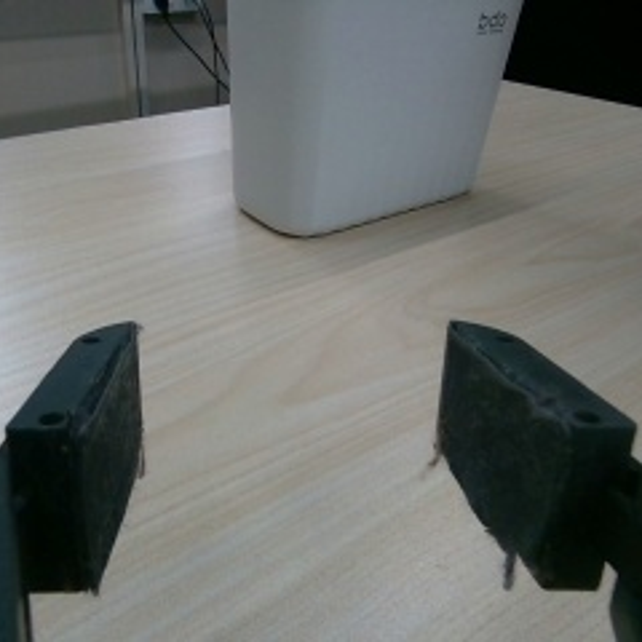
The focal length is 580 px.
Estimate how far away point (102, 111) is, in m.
1.64
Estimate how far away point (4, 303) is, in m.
0.24
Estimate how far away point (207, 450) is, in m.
0.17
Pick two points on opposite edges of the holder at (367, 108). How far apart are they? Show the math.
True span ≈ 14.3 cm
Edges: (231, 119), (490, 119)
Span in pixels = 490 - 231 = 259 px
